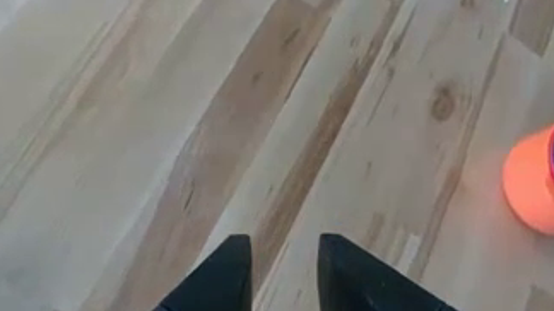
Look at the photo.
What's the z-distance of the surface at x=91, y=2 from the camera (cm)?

36.7 centimeters

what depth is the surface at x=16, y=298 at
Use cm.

29.7 centimeters

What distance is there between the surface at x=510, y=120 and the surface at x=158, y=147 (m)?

0.286 meters

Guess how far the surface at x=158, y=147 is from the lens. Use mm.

352 millimeters

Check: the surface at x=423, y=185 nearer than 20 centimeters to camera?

No

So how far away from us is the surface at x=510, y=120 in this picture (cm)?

46.0 centimeters

